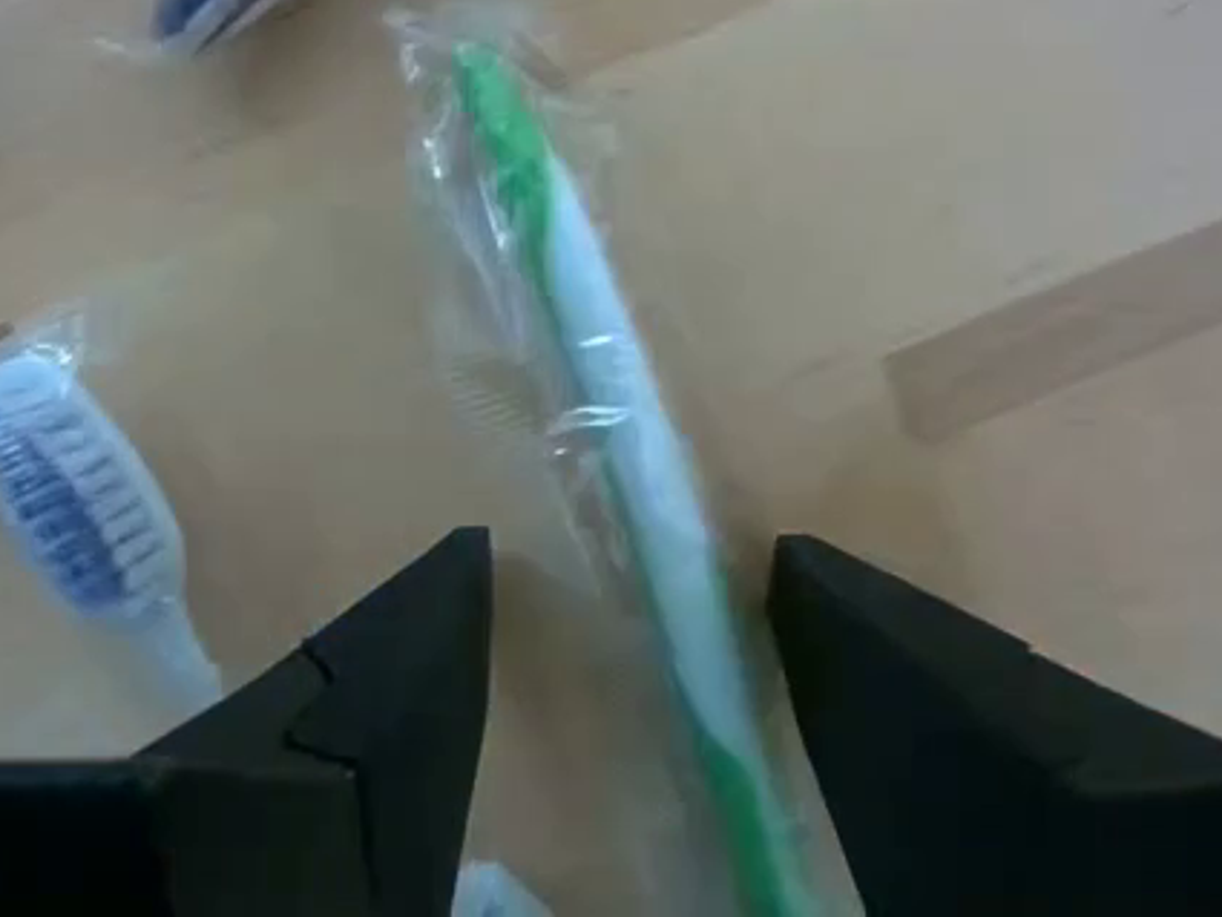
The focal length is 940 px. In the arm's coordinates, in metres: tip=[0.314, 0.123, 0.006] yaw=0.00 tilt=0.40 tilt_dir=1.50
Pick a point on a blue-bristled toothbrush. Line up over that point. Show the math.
Blue-bristled toothbrush: pixel (58, 469)
Spot straight below the gripper: (637, 570)
Gap right in the image: about -0.059 m
Gap up in the image: about 0.012 m
Image right, in the arm's axes = (cos(yaw), sin(yaw)) = (cos(0.00), sin(0.00)) = (1.000, 0.000)
Image up, in the arm's axes = (-sin(yaw), cos(yaw)) = (0.000, 1.000)
Move = gap right * image right + gap up * image up = -0.059 * (1.000, 0.000) + 0.012 * (0.000, 1.000) = (-0.059, 0.012) m
Target = tip + move = (0.314, 0.123) + (-0.059, 0.012) = (0.255, 0.135) m
Distance to move = sqrt((-0.059)^2 + 0.012^2) = 0.060 m
Lined up to begin with (within 0.02 m)? 0.060 >= 0.02, so no
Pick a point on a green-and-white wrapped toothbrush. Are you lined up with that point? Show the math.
Green-and-white wrapped toothbrush: pixel (587, 346)
Spot straight below the gripper: (637, 570)
Gap right in the image: about -0.006 m
Gap up in the image: about 0.026 m
Image right, in the arm's axes = (cos(yaw), sin(yaw)) = (cos(0.00), sin(0.00)) = (1.000, 0.000)
Image up, in the arm's axes = (-sin(yaw), cos(yaw)) = (0.000, 1.000)
Move = gap right * image right + gap up * image up = -0.006 * (1.000, 0.000) + 0.026 * (0.000, 1.000) = (-0.006, 0.026) m
Target = tip + move = (0.314, 0.123) + (-0.006, 0.026) = (0.308, 0.149) m
Distance to move = sqrt((-0.006)^2 + 0.026^2) = 0.027 m
Lined up (within 0.02 m)? 0.027 >= 0.02, so no
